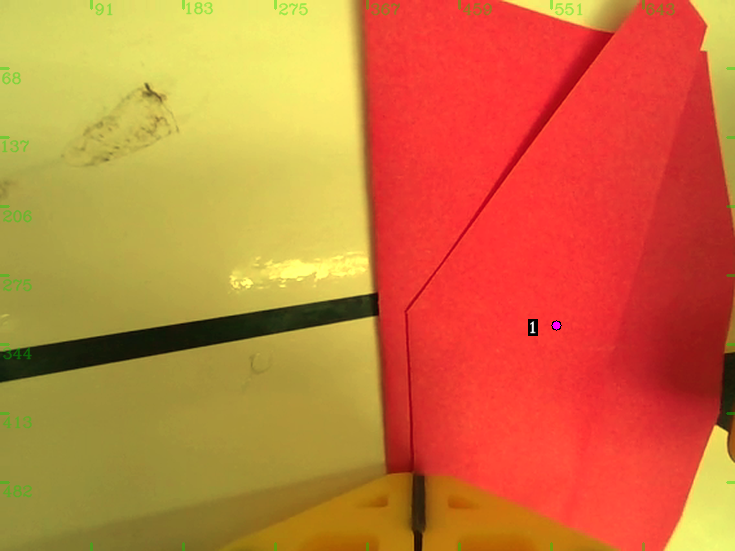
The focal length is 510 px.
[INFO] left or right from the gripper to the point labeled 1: Right
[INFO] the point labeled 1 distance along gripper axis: 23 millimeters
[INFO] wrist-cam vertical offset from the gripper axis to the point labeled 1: Up: 24 millimeters
